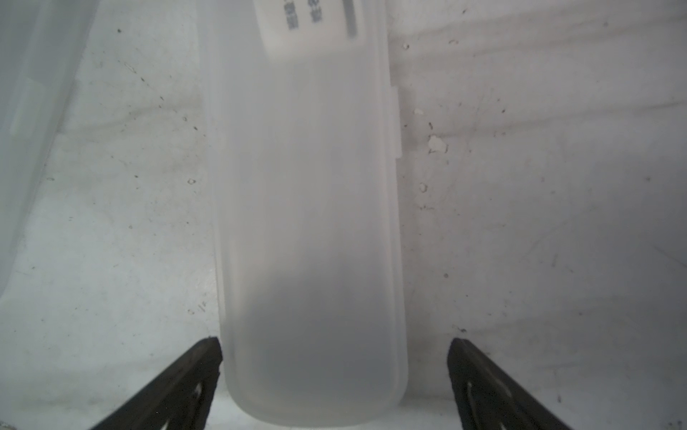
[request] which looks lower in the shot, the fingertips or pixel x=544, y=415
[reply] Pixel x=544, y=415.
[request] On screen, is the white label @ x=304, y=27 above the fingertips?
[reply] Yes.
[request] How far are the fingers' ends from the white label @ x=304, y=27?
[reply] 5.2 in.
